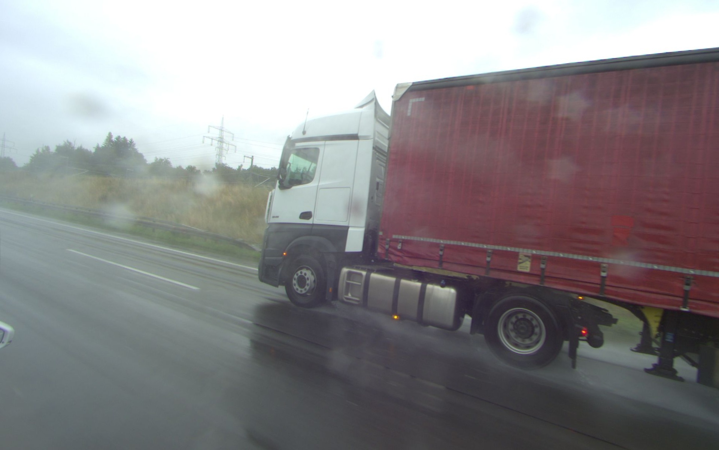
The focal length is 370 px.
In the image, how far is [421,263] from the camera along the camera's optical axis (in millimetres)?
5668

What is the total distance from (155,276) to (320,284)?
406cm

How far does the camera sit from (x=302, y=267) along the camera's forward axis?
692 cm

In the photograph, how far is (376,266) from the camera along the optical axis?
624cm

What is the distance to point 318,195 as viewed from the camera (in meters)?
6.94

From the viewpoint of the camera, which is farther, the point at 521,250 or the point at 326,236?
the point at 326,236

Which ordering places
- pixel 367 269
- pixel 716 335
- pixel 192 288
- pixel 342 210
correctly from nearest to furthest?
pixel 716 335
pixel 367 269
pixel 342 210
pixel 192 288

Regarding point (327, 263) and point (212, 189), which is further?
point (212, 189)

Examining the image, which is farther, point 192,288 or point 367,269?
point 192,288

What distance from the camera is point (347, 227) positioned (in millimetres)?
6555

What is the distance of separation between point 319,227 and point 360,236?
2.75 feet

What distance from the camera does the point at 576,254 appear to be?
4.71m

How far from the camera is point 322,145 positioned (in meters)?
6.89

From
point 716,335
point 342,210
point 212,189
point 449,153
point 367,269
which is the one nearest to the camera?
point 716,335

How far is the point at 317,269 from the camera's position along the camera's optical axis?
682 cm

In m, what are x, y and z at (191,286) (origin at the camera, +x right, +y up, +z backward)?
(-3.48, -1.02, -7.60)

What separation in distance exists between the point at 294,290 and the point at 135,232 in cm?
1805

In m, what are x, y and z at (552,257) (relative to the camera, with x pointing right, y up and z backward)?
(2.53, -0.28, -4.88)

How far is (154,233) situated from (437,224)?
2023 centimetres

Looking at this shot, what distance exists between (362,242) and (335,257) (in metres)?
1.39

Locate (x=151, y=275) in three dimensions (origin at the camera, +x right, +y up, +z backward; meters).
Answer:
(-4.63, -0.87, -8.18)

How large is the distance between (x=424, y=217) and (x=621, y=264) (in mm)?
2587

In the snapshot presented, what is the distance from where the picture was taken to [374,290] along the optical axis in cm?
611
